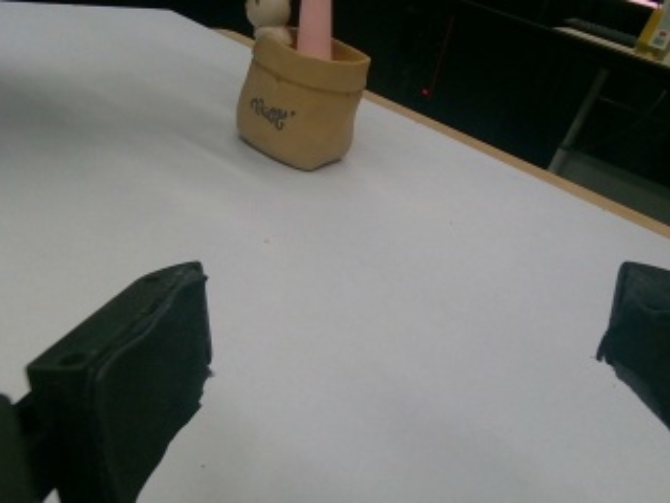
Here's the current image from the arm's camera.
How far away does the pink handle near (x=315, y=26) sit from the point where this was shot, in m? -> Around 0.296 meters.
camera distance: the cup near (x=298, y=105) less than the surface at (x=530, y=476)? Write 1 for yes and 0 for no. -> 0
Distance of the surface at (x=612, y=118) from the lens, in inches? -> Depth: 56.4 inches.
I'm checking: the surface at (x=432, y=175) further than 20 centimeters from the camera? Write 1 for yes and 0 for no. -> 1
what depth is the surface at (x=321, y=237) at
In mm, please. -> Its depth is about 259 millimeters.
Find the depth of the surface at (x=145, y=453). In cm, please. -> Roughly 6.8 centimeters from the viewpoint.
